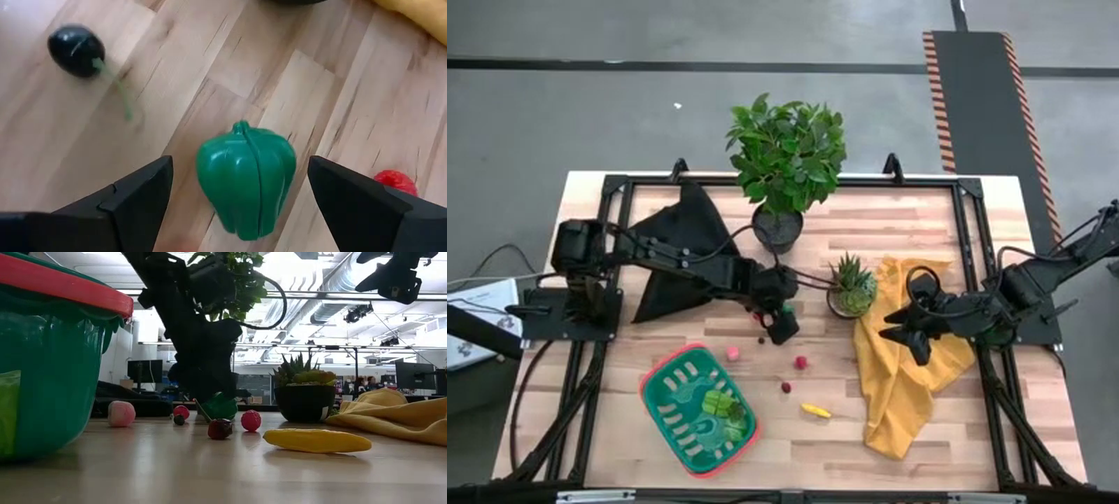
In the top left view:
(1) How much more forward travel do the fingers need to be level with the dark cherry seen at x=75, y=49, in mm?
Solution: 18 mm in the pointing direction.
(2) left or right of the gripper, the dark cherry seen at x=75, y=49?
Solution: The answer is left.
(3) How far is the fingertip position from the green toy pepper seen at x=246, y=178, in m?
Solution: Roughly 0.013 m.
